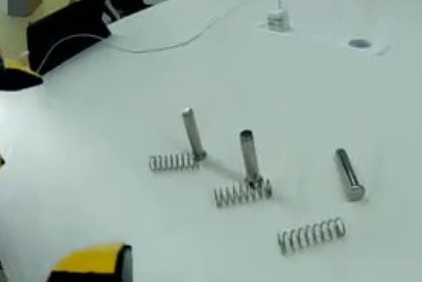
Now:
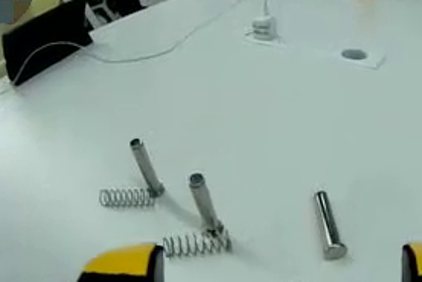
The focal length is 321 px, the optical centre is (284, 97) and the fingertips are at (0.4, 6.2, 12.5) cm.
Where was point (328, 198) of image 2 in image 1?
[347, 154]
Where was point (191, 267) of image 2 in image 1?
[237, 210]
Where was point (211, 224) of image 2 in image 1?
[253, 177]
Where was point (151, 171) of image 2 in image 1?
[197, 137]
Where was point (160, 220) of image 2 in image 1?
[205, 178]
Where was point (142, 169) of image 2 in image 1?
[189, 136]
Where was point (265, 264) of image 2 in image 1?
[301, 206]
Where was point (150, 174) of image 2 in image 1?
[195, 140]
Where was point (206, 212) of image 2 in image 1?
[249, 166]
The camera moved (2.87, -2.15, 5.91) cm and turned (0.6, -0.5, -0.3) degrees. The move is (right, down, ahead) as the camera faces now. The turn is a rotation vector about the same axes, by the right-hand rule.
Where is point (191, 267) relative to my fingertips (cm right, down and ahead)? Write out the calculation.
In image 1: (237, 210)
Lens distortion: too large to triangulate
Depth by eye: about 20.2 cm
Right of the camera: about -6.7 cm
Down from the camera: about 12.3 cm
Offset = (right, down, depth) - fingertips = (-6.7, 12.3, 20.2) - (0.4, 6.2, 12.5) = (-7.1, 6.1, 7.7) cm
Between the fingers? no
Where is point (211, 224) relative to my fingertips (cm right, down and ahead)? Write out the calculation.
In image 1: (253, 177)
Lens distortion: too large to triangulate
Depth by eye: about 22.3 cm
Right of the camera: about -5.5 cm
Down from the camera: about 9.5 cm
Offset = (right, down, depth) - fingertips = (-5.5, 9.5, 22.3) - (0.4, 6.2, 12.5) = (-5.9, 3.3, 9.8) cm
Between the fingers? no
